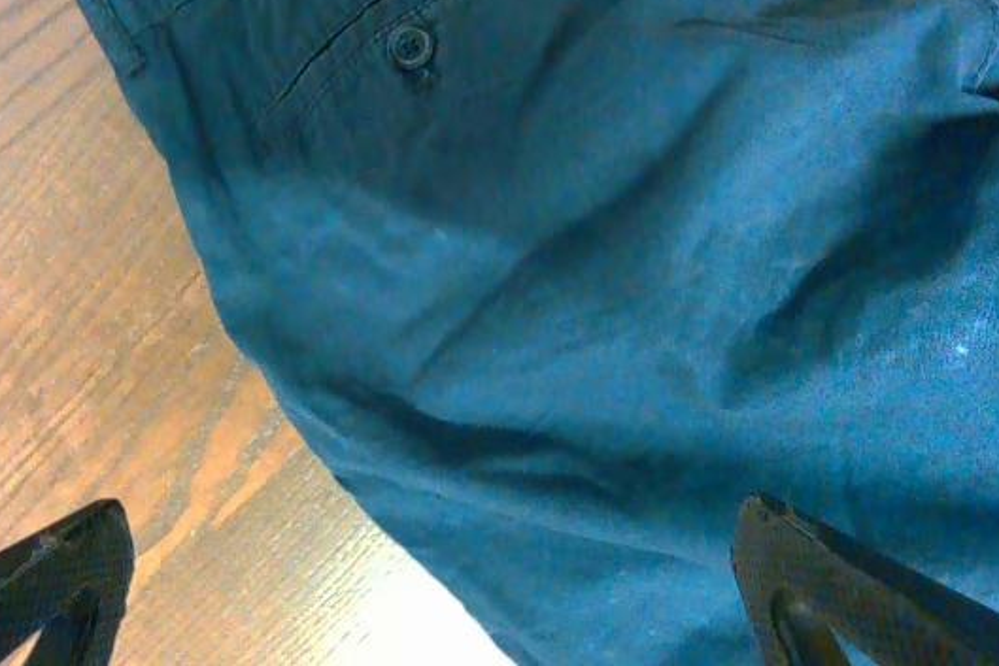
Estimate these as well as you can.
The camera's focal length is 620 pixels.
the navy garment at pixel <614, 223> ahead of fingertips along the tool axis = 10.6 centimeters
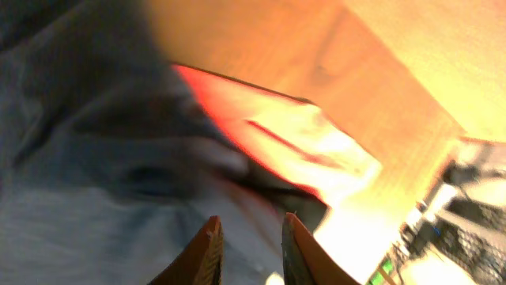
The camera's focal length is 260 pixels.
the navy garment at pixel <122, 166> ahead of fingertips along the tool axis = 15.4 centimeters
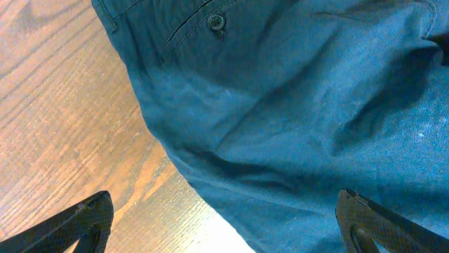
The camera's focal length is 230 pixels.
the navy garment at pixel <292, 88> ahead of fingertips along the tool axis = 10.6 centimeters
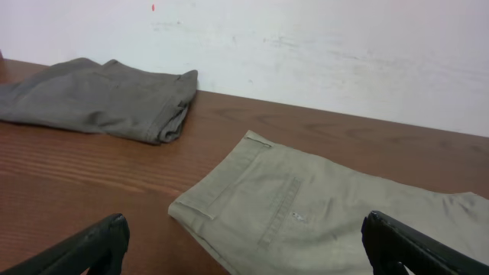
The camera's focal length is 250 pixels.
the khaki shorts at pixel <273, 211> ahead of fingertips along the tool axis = 17.4 centimeters
